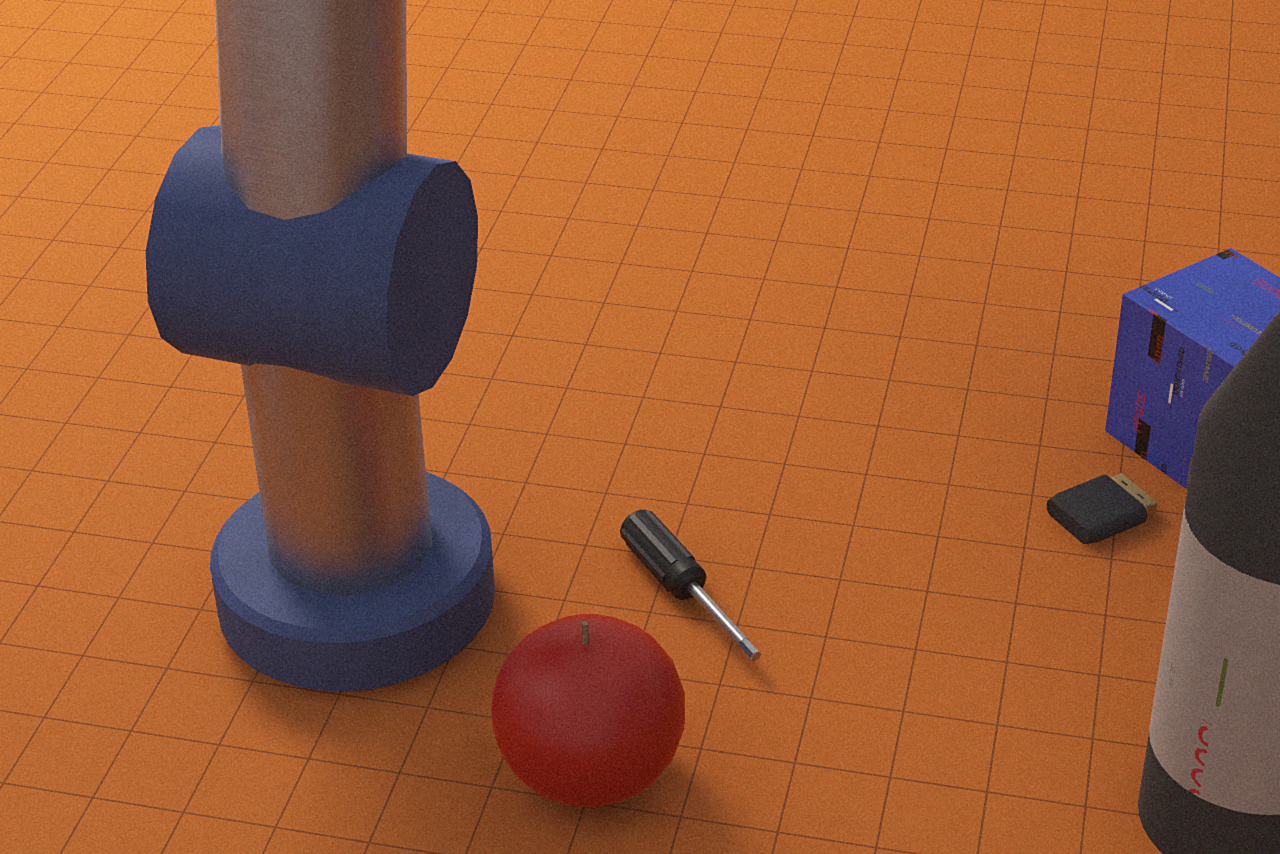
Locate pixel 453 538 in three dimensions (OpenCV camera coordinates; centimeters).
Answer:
(-8.1, 4.8, 100.2)

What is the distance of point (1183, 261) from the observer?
1.232 metres

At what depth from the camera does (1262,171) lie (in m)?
1.305

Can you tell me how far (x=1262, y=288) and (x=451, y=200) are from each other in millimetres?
395

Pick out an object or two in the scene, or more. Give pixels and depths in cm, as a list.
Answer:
- screwdriver (676, 569): 101.0 cm

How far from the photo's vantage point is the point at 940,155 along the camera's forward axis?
52.19 inches

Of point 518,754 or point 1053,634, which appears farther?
point 1053,634

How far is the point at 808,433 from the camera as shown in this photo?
1116 millimetres

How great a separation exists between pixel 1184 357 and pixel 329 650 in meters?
0.403

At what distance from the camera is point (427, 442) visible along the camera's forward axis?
3.660 feet

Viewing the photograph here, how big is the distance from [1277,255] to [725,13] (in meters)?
0.409

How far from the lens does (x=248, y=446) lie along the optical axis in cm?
111.5

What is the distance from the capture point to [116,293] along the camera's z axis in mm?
1225

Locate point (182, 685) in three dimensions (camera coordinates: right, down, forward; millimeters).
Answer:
(-194, 109, 981)

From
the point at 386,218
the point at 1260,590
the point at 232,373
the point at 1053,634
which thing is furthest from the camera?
the point at 232,373

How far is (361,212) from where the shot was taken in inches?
34.09

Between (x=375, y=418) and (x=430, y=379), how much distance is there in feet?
0.095

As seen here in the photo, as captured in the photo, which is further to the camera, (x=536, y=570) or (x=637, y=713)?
(x=536, y=570)
